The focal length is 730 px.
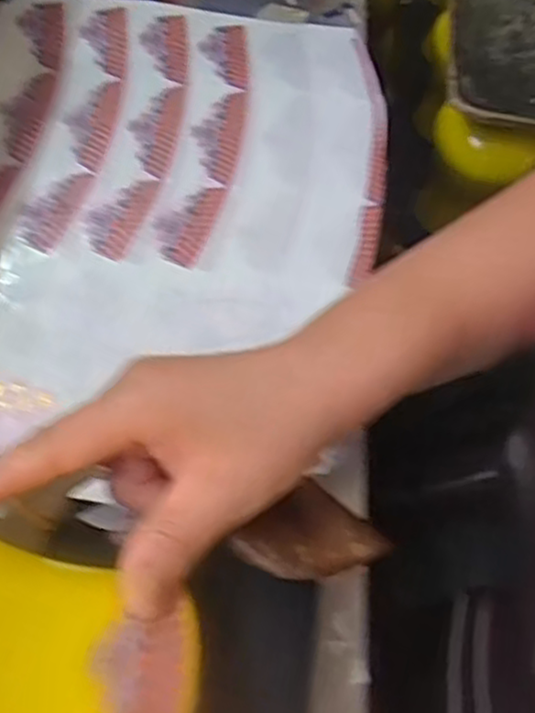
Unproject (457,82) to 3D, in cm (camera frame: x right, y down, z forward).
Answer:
(16.1, -23.2, 60.8)

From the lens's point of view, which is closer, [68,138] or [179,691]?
[179,691]

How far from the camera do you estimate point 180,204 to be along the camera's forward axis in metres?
0.46

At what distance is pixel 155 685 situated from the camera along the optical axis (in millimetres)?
256

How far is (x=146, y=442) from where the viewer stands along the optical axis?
0.28 meters

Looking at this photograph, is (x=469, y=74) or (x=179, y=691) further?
(x=469, y=74)

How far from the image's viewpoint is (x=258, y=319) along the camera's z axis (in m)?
0.43

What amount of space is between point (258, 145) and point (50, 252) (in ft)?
0.51

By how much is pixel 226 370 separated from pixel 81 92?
0.30 meters

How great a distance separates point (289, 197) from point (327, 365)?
0.640 ft

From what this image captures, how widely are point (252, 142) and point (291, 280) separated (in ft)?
0.35

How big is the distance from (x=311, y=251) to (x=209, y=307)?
73 millimetres

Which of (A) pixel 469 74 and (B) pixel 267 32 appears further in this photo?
(A) pixel 469 74

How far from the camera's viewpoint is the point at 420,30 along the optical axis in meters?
1.03

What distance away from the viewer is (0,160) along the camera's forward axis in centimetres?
45.4

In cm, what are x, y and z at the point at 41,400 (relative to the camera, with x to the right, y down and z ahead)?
(-12.5, 2.4, 40.0)

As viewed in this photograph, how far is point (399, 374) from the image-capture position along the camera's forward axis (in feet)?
1.01

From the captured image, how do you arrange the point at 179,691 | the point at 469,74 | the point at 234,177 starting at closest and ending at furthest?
1. the point at 179,691
2. the point at 234,177
3. the point at 469,74

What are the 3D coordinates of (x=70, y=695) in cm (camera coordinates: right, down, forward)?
(-6.6, 11.0, 25.4)

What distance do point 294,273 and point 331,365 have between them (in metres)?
0.15

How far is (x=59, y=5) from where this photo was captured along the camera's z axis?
50.3 cm

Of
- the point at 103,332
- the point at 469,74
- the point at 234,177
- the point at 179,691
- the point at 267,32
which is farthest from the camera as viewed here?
the point at 469,74

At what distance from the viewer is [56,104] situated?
0.48 meters
